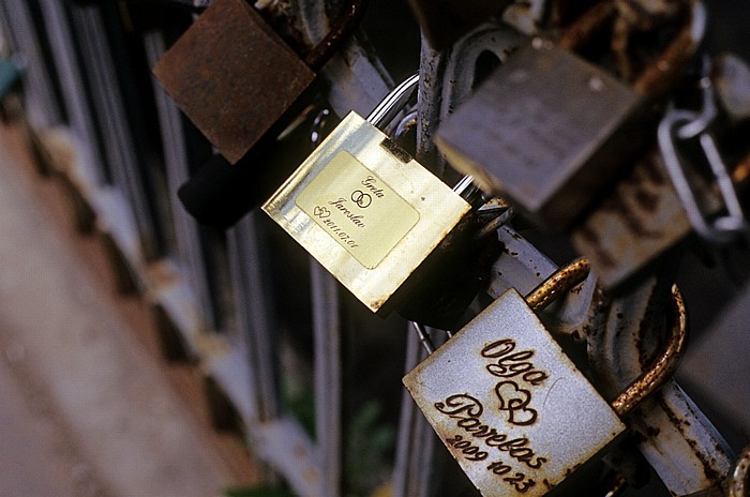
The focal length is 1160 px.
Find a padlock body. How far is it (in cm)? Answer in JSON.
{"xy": [545, 132], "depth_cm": 29.6}
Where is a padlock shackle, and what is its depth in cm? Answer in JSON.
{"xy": [659, 363], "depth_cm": 36.2}
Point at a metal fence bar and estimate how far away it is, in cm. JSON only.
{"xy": [176, 180], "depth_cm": 74.3}
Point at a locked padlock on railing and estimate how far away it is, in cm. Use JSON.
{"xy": [374, 212], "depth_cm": 38.5}
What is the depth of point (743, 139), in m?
0.296
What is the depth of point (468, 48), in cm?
37.2
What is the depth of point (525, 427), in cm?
37.0
